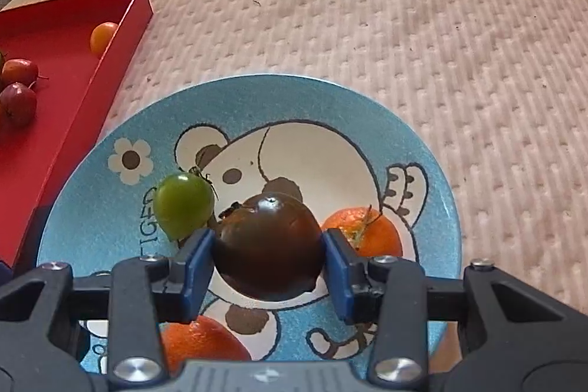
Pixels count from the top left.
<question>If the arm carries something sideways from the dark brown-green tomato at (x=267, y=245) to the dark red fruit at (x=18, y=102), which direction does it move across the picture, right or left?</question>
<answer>left</answer>
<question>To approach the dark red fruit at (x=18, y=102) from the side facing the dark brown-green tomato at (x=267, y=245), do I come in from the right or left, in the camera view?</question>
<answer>right</answer>
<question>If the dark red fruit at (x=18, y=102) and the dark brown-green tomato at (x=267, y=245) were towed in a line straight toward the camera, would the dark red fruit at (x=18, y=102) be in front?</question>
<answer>no</answer>
